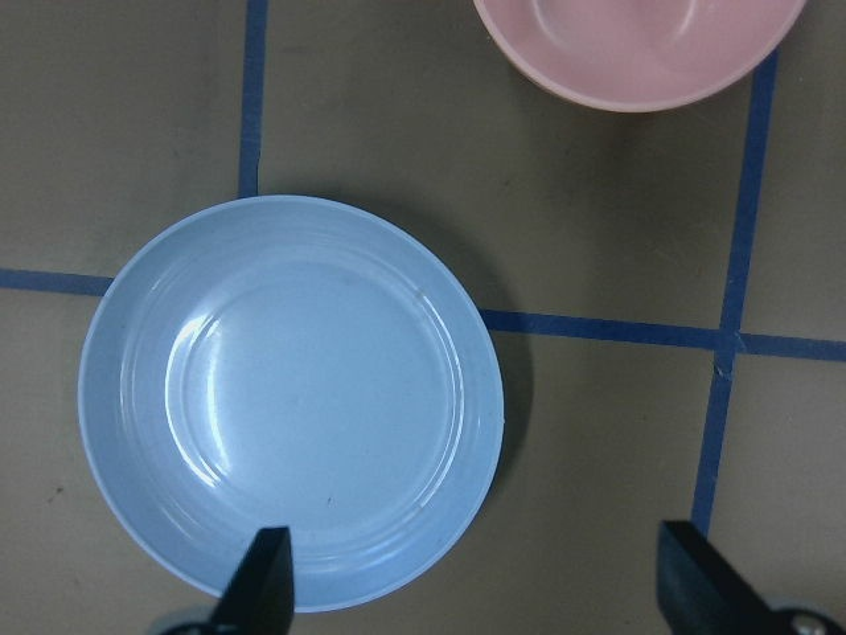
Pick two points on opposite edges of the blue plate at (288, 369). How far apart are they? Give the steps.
Physical size ≈ 20.0 cm
Edge pixels: (82, 359), (500, 443)
Size in the image = √((500 − 82)² + (443 − 359)²) = 426 px
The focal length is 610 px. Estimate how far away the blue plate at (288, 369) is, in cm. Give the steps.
Distance = focal length × physical size / size in the image = 610 × 20.0 / 426 = 28.6 cm
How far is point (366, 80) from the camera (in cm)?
29.2
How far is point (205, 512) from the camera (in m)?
0.312
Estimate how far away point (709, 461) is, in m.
0.307
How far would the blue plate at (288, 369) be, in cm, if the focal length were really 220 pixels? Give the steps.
Distance = focal length × physical size / size in the image = 220 × 20.0 / 426 = 10.3 cm
